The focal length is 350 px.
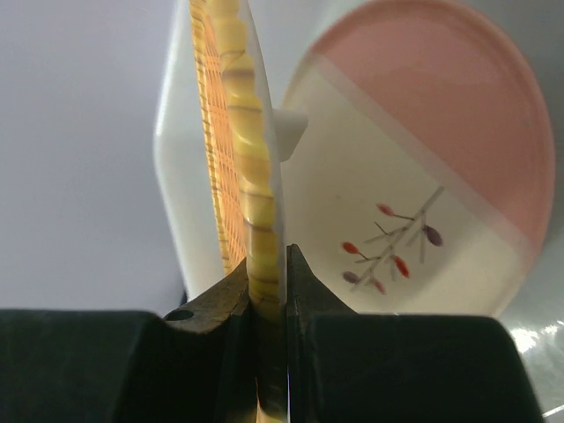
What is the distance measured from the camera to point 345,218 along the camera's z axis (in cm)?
23.0

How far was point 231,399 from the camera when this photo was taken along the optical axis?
6.1 cm

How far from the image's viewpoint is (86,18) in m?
0.29

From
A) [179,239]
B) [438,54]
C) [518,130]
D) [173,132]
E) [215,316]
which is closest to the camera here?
[215,316]

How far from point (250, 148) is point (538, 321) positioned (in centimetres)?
18.0

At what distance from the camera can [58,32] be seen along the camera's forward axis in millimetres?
293

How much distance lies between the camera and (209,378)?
4.9 cm

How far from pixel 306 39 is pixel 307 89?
94 millimetres

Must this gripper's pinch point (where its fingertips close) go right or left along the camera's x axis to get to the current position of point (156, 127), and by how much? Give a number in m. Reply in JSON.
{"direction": "left", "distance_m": 0.129}

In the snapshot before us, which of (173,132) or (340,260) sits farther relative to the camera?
(173,132)

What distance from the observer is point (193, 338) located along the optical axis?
0.136 feet

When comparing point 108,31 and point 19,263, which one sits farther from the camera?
point 19,263

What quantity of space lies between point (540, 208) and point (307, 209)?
15.0 cm

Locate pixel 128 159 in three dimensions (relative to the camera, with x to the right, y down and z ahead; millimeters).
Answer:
(-195, -62, 418)

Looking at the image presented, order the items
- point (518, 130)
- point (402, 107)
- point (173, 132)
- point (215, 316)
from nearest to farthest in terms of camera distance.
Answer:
point (215, 316) < point (518, 130) < point (402, 107) < point (173, 132)

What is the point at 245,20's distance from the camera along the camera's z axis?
85 millimetres

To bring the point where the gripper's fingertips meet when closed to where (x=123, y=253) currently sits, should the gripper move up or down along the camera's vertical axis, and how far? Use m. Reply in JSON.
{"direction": "down", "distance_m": 0.050}

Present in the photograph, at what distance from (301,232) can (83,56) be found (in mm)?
258

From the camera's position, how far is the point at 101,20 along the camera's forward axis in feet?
0.98

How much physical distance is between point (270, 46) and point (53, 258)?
0.42 meters

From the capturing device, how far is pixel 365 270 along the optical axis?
0.22m

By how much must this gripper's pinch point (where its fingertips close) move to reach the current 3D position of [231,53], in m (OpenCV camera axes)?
(-0.008, -0.056, -0.066)

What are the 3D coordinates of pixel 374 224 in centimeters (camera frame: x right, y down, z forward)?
(5.2, 0.9, 21.0)

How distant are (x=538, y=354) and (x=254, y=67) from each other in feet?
0.65

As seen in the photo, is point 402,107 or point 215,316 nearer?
point 215,316

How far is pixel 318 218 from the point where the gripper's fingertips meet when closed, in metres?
0.11

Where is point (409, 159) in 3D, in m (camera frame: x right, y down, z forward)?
(0.066, -0.027, 0.188)
